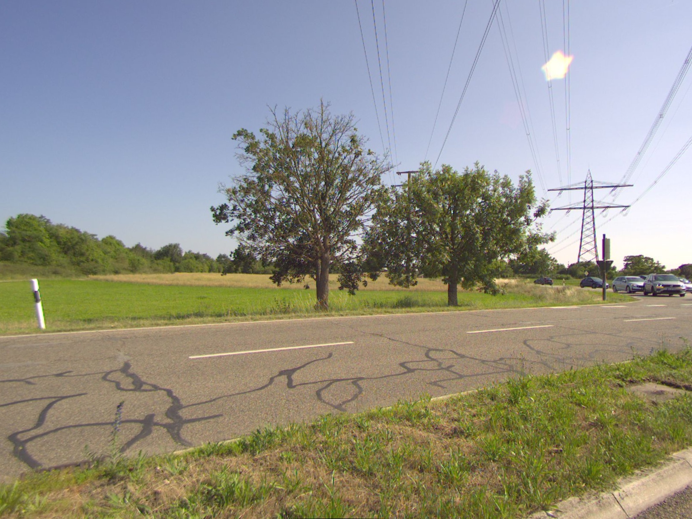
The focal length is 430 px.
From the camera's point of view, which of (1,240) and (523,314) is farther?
(1,240)

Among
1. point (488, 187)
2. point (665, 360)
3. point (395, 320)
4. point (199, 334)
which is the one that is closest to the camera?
point (665, 360)

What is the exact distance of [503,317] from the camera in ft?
38.1

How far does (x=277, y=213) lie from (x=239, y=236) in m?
2.40

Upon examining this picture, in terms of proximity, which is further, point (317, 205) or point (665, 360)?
point (317, 205)

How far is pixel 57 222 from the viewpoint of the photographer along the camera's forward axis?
78883 mm

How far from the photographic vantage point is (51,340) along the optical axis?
7.35 metres

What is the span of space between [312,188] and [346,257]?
11.3 ft

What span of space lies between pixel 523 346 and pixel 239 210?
9.31 meters

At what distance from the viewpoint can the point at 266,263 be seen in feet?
52.0

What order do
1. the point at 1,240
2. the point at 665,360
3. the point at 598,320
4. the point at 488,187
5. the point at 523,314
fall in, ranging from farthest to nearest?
the point at 1,240
the point at 488,187
the point at 523,314
the point at 598,320
the point at 665,360

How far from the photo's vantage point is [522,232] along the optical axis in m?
18.5

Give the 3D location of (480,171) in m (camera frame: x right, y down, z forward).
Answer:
(5.19, -3.29, 16.56)

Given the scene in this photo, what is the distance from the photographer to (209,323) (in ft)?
30.9

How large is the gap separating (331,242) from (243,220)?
349 cm

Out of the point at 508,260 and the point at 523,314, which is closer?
the point at 523,314

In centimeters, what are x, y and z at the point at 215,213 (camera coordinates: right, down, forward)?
(-471, -161, 1527)

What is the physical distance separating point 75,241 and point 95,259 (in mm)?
5255

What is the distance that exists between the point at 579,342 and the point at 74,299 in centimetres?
2417

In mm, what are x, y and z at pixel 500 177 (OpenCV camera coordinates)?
(6269, -3196, 17429)

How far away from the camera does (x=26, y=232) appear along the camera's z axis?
212 feet

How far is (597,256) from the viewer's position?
24060 millimetres

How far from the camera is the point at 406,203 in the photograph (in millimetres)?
19974
